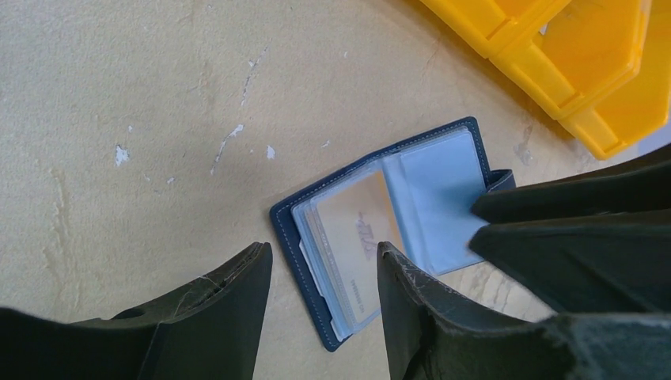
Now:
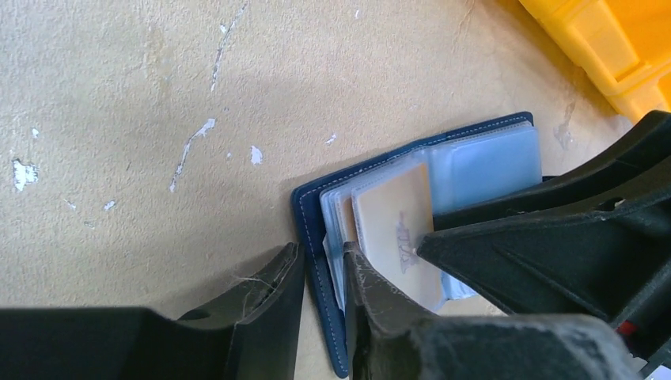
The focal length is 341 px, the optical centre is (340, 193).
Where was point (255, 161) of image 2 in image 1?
[269, 156]
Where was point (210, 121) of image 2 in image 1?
[240, 126]
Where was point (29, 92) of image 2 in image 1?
[129, 102]
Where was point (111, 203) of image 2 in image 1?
[172, 179]
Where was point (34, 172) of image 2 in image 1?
[127, 154]
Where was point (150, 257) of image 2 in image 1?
[194, 220]
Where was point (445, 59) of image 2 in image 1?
[415, 88]
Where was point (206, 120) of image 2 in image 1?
[237, 125]
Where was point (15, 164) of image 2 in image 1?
[117, 148]
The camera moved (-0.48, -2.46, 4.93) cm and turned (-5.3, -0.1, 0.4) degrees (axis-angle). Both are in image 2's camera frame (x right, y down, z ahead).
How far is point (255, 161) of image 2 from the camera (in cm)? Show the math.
Match in image 1: (269, 156)
Lens distortion: small
With the camera's turn undone = (269, 156) rotated by (5.3, 0.1, -0.4) degrees = (268, 124)
Disparity in y = 124 − 161 = -37 px
Pixels from centre = 124 − 193 = -69 px
Depth = (focal length × move down − pixels from centre × move ahead) ÷ disparity = (341 × (-2.46) − (-69) × 4.93) ÷ (-37) = (-838.86 − (-340.17)) ÷ (-37) = -498.69 ÷ (-37) = 13.5 cm
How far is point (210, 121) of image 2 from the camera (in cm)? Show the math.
Match in image 1: (240, 126)
Lens distortion: small
With the camera's turn undone = (240, 126) rotated by (5.3, 0.1, -0.4) degrees = (238, 93)
Disparity in x = 238 − 210 = 28 px
Pixels from centre = 238 − 340 = -102 px
Depth = (focal length × move right − pixels from centre × move ahead) ÷ disparity = (341 × (-0.48) − (-102) × 4.93) ÷ 28 = (-163.68 − (-502.86)) ÷ 28 = 339.18 ÷ 28 = 12.1 cm
